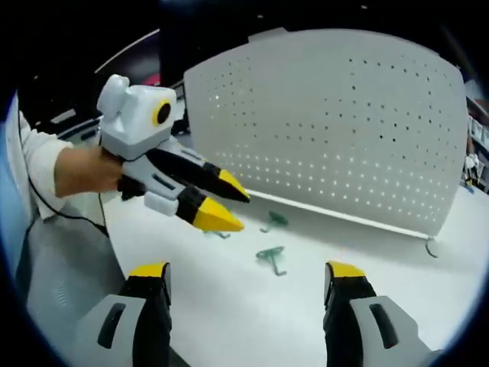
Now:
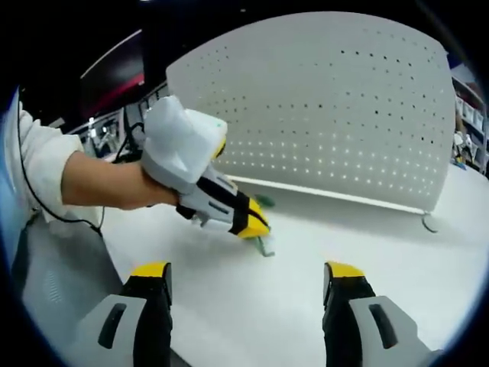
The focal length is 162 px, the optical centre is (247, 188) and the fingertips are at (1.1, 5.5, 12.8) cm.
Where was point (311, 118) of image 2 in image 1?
[323, 138]
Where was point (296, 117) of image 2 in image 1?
[309, 136]
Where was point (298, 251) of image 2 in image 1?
[308, 271]
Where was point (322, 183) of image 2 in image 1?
[334, 205]
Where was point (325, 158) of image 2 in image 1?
[340, 180]
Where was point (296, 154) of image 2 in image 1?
[311, 174]
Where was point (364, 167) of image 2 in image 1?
[376, 192]
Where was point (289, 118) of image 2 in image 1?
[302, 136]
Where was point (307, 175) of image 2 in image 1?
[321, 196]
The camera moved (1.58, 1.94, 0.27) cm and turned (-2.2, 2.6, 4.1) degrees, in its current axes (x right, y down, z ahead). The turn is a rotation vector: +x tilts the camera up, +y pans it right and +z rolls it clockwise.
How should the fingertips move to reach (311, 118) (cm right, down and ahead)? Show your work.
In image 1: (323, 138)
Lens distortion: too large to triangulate
Depth ≈ 25.5 cm
Right of the camera ≈ 11.5 cm
Down from the camera ≈ -12.7 cm
From the fingertips = (right, down, depth) - fingertips = (11.5, -12.7, 25.5) - (1.1, 5.5, 12.8) = (10.4, -18.2, 12.7) cm
If I closed now, would that point be between the fingertips? no
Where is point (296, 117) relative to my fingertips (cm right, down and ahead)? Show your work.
In image 1: (309, 136)
Lens distortion: too large to triangulate
Depth ≈ 26.9 cm
Right of the camera ≈ 9.0 cm
Down from the camera ≈ -13.2 cm
From the fingertips = (right, down, depth) - fingertips = (9.0, -13.2, 26.9) - (1.1, 5.5, 12.8) = (7.9, -18.7, 14.1) cm
If I closed now, would that point be between the fingertips? no
